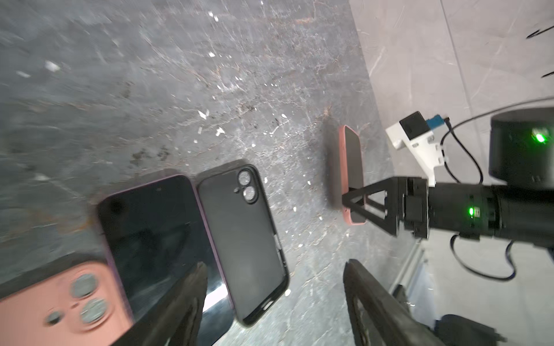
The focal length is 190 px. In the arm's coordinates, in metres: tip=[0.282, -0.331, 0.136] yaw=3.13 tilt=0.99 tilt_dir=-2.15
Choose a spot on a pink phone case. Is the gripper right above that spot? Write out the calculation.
Pink phone case: at (347, 216)
Where the gripper would land: (197, 255)
Offset right in the picture: about 0.211 m
Offset up in the picture: about 0.039 m
Picture right, in the arm's axes = (cos(yaw), sin(yaw)) = (cos(3.13), sin(3.13)) = (-1.000, 0.012)
Picture up, in the arm's axes = (-sin(yaw), cos(yaw)) = (-0.012, -1.000)
Move = offset right * picture right + offset up * picture up = 0.211 * (-1.000, 0.012) + 0.039 * (-0.012, -1.000) = (-0.211, -0.036) m
New position = tip + move = (0.282, -0.331) + (-0.211, -0.036) = (0.071, -0.367) m
Distance to move = sqrt((-0.211)^2 + (-0.036)^2) = 0.214 m
Lined up (within 0.02 m)? 0.214 >= 0.02, so no
